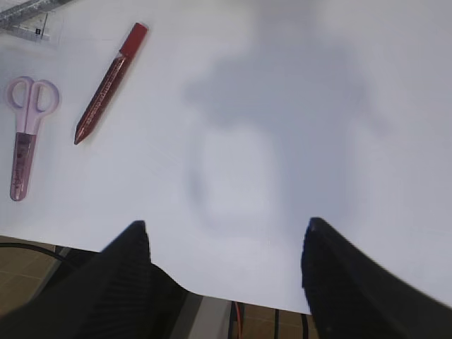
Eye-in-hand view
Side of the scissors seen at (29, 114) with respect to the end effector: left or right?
Left

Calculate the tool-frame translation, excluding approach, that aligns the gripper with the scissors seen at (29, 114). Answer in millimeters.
188 mm to the left, 32 mm down

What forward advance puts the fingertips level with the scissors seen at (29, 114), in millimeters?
237 mm

